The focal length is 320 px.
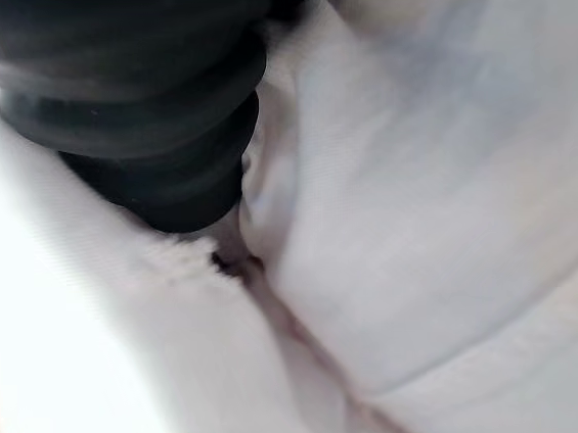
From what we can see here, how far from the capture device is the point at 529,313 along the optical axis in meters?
0.08

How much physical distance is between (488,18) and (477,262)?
0.182 feet

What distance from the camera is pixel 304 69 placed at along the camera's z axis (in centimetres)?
6.4

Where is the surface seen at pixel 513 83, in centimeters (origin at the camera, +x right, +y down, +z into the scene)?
(5.0, -3.0, 7.4)

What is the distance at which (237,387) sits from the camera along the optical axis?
8.5 centimetres

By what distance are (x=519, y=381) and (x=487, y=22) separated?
3.45 inches

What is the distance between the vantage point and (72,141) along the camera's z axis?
0.06 m

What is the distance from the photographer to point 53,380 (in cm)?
8.7

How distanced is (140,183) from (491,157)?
0.08 metres

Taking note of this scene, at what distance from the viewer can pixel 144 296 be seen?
0.240 ft

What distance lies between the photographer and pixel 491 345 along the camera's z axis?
0.274 ft

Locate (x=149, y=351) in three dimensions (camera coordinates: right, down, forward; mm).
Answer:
(-32, 31, 73)

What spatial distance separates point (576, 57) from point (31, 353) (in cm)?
15.1

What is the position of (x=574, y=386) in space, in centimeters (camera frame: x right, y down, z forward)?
(7.0, 4.2, 7.9)

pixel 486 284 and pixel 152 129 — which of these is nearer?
pixel 152 129

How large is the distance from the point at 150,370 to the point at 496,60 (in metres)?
0.10

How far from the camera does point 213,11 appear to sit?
0.169 feet

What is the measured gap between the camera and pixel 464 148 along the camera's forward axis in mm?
76

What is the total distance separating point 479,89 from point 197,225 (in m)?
0.07
